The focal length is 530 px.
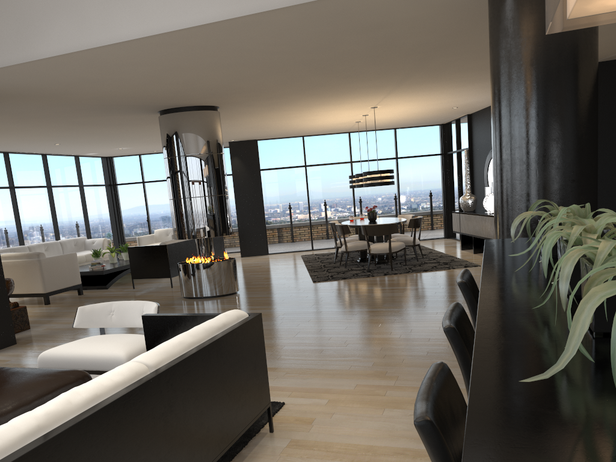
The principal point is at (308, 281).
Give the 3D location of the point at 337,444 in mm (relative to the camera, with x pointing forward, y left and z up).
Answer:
(3011, -165, -924)

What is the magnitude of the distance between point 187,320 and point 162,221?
36.9 ft

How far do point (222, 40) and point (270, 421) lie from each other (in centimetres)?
317

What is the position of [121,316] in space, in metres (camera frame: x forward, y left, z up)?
(4.32, 1.52, -0.28)

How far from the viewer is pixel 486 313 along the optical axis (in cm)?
139

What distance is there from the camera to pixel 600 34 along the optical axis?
5384 mm

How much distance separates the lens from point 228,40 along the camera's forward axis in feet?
14.7

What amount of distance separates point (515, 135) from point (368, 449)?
239 cm

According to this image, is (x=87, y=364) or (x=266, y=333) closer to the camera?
(x=87, y=364)

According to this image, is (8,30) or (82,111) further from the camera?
(82,111)

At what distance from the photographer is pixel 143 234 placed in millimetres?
13942

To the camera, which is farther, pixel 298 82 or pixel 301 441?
pixel 298 82

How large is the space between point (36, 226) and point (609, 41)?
10.8m

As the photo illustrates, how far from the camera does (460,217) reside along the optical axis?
34.6 ft

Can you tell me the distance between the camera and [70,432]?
67.1 inches

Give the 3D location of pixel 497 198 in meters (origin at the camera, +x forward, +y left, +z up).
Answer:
(3.94, -1.40, 0.62)

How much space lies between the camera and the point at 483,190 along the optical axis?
1078 centimetres

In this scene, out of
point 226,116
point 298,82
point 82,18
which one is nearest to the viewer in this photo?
point 82,18

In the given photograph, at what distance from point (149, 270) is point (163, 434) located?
24.3 ft

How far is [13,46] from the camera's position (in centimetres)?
461

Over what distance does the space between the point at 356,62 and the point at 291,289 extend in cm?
349

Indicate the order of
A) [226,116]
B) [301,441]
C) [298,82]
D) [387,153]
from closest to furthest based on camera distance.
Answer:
[301,441], [298,82], [226,116], [387,153]

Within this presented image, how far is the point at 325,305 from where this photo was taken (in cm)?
669
